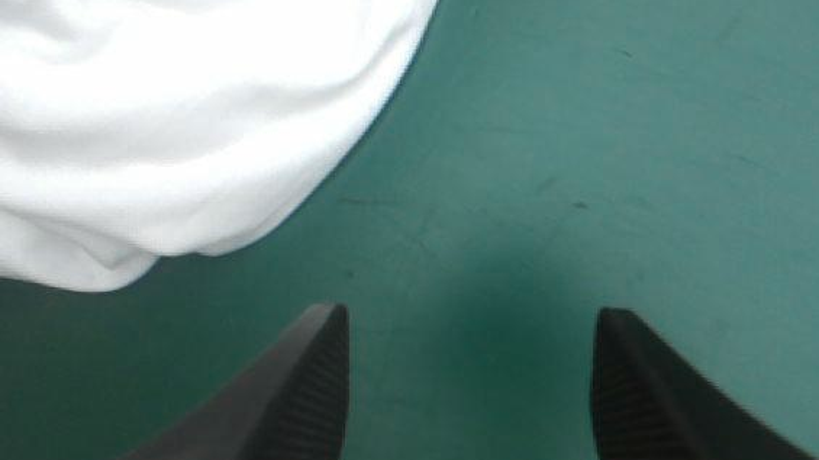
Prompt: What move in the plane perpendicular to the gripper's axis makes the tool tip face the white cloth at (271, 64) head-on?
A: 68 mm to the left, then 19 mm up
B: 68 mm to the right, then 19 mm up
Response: A

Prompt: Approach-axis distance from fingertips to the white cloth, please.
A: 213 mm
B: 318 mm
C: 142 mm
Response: C

